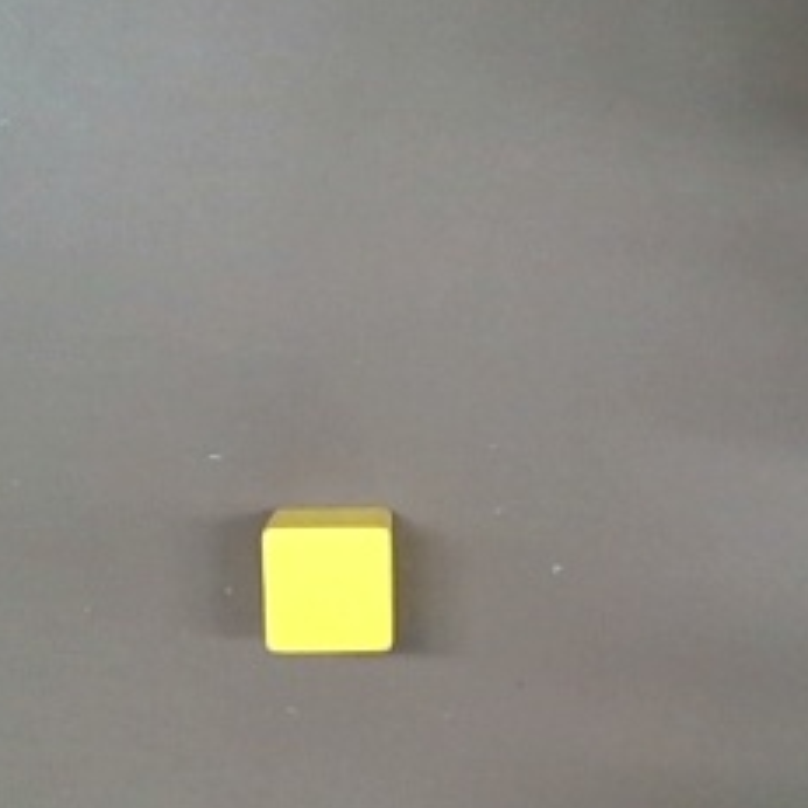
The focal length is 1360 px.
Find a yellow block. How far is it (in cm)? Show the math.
Location: (330, 585)
Edges: (328, 508), (328, 655)
Apparent span = 655 - 508 = 147 px
Physical span ≈ 5.7 cm
Depth = focal length * physical span / apparent span = 1360 * 5.7 / 147 = 52.7 cm
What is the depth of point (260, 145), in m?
0.548
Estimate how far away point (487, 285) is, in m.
0.556
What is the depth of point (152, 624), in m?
0.578
